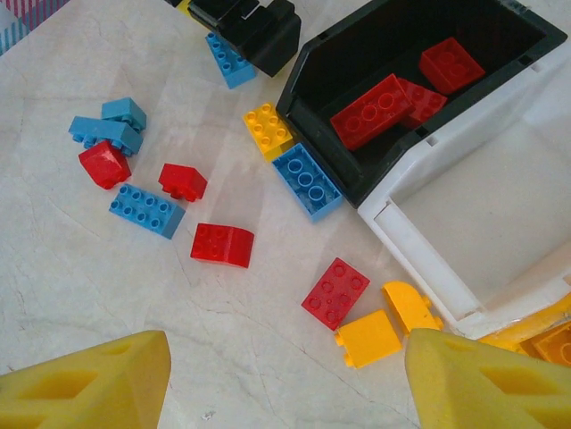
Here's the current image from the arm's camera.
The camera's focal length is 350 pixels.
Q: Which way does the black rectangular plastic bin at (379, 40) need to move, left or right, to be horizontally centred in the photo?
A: left
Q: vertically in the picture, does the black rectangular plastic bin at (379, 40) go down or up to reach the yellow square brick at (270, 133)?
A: down
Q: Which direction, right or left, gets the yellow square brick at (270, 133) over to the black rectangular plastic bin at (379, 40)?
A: right
